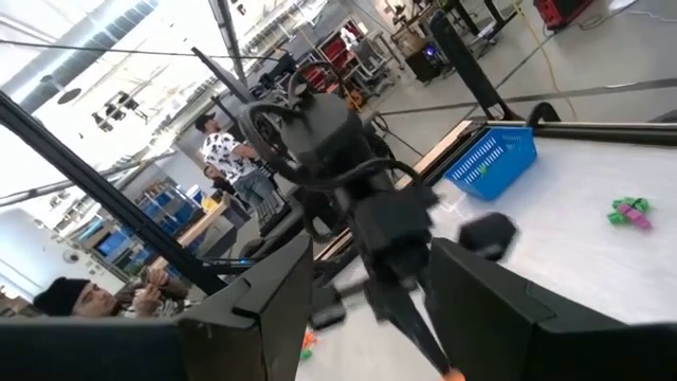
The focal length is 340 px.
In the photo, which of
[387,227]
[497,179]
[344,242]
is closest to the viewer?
[387,227]

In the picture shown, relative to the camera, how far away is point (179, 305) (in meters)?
1.581

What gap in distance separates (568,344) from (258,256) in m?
1.117

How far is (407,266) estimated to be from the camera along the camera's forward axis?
0.843 ft

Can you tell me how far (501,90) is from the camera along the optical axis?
302.3 centimetres

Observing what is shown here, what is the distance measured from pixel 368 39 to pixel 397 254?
4476mm

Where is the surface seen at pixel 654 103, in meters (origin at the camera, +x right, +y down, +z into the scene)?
(1.542, -0.442, 1.679)

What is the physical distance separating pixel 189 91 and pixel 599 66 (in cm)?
374.5

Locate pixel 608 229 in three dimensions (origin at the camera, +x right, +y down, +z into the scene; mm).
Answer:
(331, 46, 422)

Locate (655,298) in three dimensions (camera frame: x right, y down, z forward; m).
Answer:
(0.304, 0.104, 0.330)

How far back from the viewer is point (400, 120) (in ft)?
13.484

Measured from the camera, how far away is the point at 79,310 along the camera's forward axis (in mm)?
1313

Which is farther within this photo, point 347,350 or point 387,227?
point 347,350

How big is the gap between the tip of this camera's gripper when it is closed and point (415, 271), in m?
0.158

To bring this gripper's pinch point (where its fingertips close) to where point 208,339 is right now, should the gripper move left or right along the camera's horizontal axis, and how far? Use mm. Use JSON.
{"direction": "left", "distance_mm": 27}

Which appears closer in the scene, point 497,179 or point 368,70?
point 497,179

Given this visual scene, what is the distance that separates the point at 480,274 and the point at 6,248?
13.937 ft

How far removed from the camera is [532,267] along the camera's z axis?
1.500 ft

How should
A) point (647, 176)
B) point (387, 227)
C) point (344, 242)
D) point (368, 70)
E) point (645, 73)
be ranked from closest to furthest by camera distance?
point (387, 227)
point (647, 176)
point (344, 242)
point (645, 73)
point (368, 70)

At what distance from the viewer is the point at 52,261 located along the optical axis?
3.180 meters

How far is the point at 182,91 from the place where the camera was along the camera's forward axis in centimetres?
375.8

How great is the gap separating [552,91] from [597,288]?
2516 mm

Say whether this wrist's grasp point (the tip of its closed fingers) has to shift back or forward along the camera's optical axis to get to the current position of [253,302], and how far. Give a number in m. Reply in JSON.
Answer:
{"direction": "back", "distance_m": 0.045}

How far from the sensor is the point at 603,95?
6.543ft

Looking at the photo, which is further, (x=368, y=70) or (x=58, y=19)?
(x=368, y=70)

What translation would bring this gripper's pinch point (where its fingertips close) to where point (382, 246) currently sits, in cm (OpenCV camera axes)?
(1.9, 2.2, 14.9)

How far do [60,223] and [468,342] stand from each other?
4.305m
